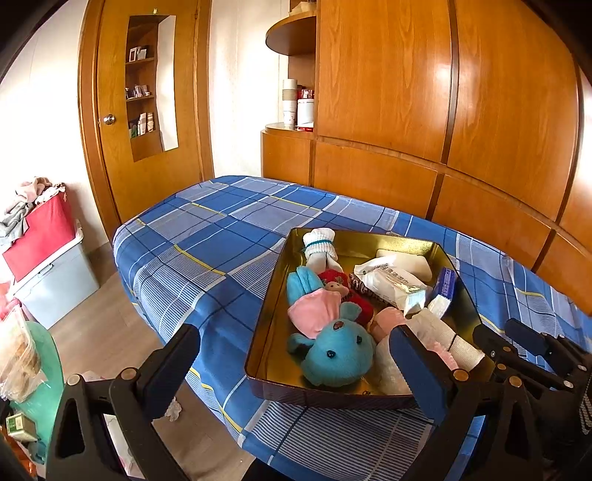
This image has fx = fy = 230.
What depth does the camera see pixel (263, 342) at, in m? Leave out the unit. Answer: 0.248
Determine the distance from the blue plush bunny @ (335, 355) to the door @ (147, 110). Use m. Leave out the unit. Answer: 2.630
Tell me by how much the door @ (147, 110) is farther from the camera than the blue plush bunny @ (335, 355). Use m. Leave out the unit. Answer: 1.403
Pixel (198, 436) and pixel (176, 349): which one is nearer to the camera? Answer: pixel (176, 349)
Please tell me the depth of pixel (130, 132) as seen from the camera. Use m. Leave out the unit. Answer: 1.589
